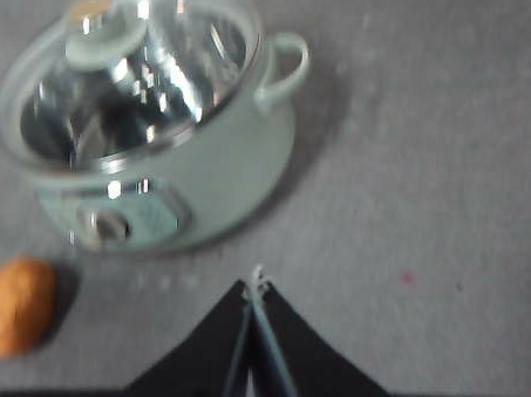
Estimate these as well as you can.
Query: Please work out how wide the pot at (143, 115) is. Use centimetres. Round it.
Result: 23cm wide.
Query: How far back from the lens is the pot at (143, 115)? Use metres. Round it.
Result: Its depth is about 0.57m.
